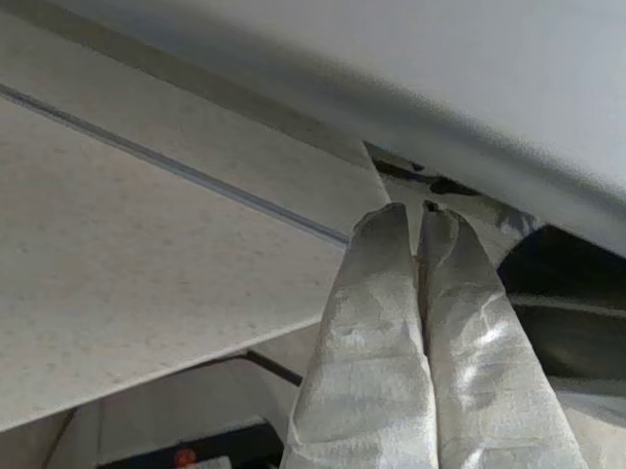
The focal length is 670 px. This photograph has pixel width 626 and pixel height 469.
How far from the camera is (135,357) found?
14.04 inches

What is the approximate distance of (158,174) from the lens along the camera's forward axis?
0.363 metres

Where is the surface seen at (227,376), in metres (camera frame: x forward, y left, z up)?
(0.999, 0.129, -0.215)

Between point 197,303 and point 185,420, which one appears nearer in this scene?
point 197,303

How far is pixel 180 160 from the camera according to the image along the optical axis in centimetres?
36.3

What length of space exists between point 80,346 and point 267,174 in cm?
13.5

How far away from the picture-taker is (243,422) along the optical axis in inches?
39.44

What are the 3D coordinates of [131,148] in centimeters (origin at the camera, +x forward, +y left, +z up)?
(36.4, 9.8, 4.6)

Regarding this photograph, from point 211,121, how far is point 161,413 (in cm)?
73.8

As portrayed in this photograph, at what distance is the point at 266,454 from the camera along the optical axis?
994mm

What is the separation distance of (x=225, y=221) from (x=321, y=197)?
0.174 ft

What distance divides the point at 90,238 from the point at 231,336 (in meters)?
0.092

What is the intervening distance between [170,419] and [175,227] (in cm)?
71.3

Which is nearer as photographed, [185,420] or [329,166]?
[329,166]

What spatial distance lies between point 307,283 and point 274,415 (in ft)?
2.260

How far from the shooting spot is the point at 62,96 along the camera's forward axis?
1.198 ft

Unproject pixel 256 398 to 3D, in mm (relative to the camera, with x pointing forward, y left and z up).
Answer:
(1004, 85, -249)

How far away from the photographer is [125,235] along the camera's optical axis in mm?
361

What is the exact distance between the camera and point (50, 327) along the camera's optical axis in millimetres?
358

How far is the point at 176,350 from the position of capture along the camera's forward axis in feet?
1.172
